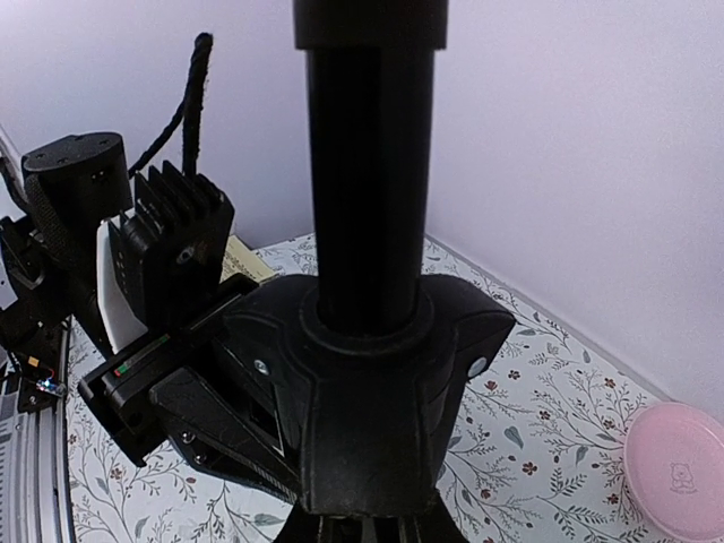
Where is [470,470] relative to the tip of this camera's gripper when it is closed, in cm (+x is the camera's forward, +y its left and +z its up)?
(26.8, -11.2, -16.0)

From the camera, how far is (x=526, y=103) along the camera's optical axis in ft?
1.721

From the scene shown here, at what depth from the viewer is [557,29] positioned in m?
0.431

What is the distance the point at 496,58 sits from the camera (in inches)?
21.29

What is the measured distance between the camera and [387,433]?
0.195 ft

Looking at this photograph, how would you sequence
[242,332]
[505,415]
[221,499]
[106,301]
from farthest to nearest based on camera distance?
[505,415] → [221,499] → [106,301] → [242,332]

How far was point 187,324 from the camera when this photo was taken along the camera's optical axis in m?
0.157

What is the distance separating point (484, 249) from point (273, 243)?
0.460 m

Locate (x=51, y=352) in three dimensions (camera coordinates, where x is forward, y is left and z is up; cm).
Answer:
(45.4, 48.5, -12.9)

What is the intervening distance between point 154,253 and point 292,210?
766 mm

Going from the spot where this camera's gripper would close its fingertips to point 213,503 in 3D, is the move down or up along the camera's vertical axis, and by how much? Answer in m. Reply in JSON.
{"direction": "down", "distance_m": 0.186}

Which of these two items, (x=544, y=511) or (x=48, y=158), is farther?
(x=544, y=511)

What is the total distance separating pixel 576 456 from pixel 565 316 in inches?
10.47

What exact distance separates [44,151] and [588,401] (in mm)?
591

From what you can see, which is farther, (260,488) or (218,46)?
(218,46)

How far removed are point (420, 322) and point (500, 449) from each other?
385 millimetres

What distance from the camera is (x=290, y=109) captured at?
28.66 inches

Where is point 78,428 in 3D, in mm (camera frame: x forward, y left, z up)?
(374, 367, -204)

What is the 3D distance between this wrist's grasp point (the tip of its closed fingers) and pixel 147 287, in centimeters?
8.3

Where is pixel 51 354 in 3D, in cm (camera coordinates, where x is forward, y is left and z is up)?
(45.1, 48.2, -13.1)

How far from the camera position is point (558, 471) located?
348 mm

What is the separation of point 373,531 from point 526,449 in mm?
403

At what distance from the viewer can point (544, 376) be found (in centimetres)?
46.8

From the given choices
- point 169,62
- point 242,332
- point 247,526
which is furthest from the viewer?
point 169,62

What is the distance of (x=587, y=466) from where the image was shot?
0.346 meters

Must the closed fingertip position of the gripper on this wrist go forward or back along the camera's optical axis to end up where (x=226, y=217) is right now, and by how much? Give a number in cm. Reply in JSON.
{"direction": "forward", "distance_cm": 2.2}
